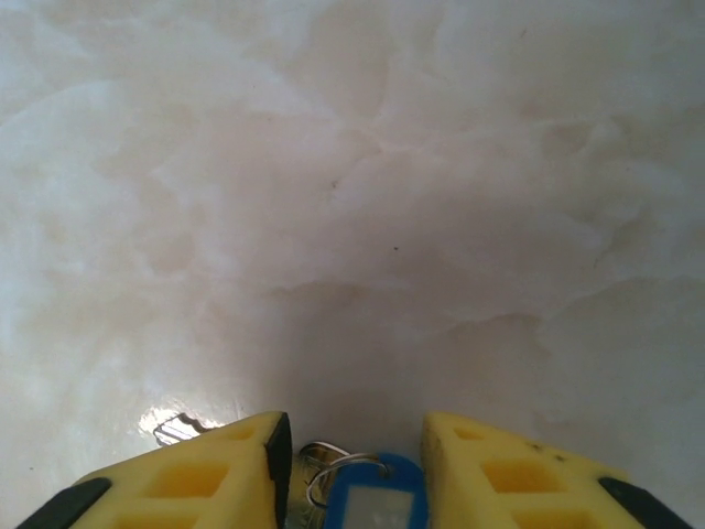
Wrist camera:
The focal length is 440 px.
How far from the spot at pixel (195,110) is the blue tag at (381,503)? No need to be exact. Write numbers in words.
=> ninety-six millimetres
How far from the spot at pixel (445,431) is the spot at pixel (516,285)? No need to be exact. Write numbers in words.
=> thirty-three millimetres
How far from the spot at pixel (204,301) is the spot at pixel (628,317)? No need to be exact. Write numbers in words.
=> ninety-one millimetres
How far from the spot at pixel (314,31) is the spot at pixel (160,281)? No need to be exact. Write numbers in words.
=> sixty-six millimetres
From the camera, how far is the spot at pixel (160,281)? No need to be exact. Write numbers in words.
=> one hundred millimetres
Can you tell how far the blue tag at (381,503) is from the camera? No need to be exact. Write numbers in words.
=> ninety-three millimetres
What distance separates the spot at pixel (445,431) from the camera? No need to be exact. Write numbers in words.
=> seventy-nine millimetres
